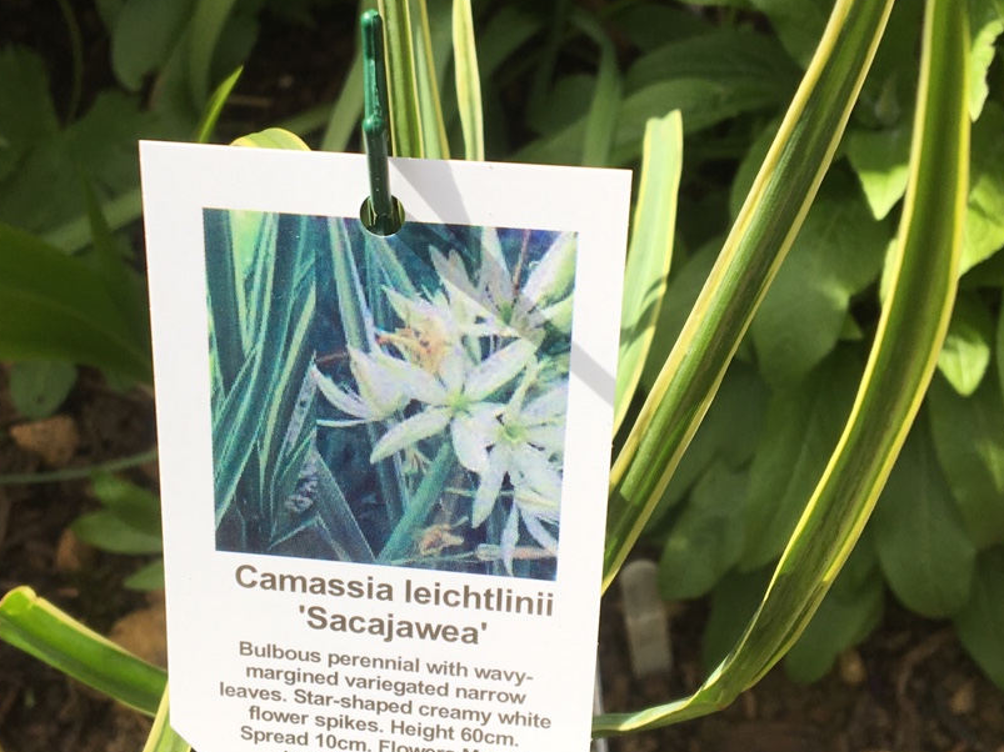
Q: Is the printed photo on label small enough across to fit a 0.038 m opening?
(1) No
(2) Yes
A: 1
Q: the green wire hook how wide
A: 0.003 m
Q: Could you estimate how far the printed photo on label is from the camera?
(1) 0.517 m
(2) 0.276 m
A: 2
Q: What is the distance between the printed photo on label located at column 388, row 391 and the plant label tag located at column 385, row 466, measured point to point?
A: 0.013 m
